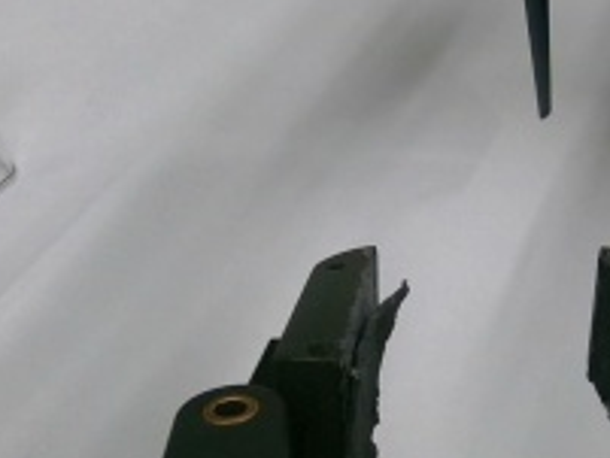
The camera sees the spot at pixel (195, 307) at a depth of 0.257 m.
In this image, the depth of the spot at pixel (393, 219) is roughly 0.282 m.
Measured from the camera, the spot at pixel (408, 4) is 0.359 m away.
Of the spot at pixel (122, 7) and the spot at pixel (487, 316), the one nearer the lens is the spot at pixel (487, 316).
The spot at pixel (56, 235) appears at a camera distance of 0.272 m.
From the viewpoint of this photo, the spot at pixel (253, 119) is 0.308 m away.
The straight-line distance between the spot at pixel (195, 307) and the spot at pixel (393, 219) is 0.088 m.
